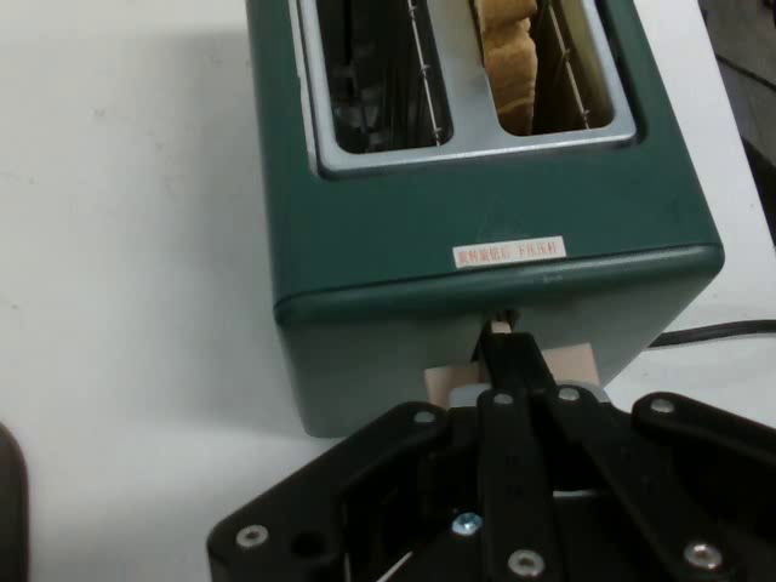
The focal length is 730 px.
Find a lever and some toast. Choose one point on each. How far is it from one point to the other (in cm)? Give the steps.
Lever: at (501, 326), depth ≈ 20.3 cm
Toast: at (509, 61), depth ≈ 22.5 cm
Gap across the image ≈ 8.0 cm
Depth gap = 22.5 - 20.3 = 2.2 cm
Total distance = √(gap across the image² + depth gap²) = √(8.0² + 2.2²) = 8.3 cm
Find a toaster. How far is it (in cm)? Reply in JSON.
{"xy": [485, 230], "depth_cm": 19.8}
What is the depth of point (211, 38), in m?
0.424
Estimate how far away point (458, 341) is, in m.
0.219
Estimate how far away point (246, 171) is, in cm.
38.9
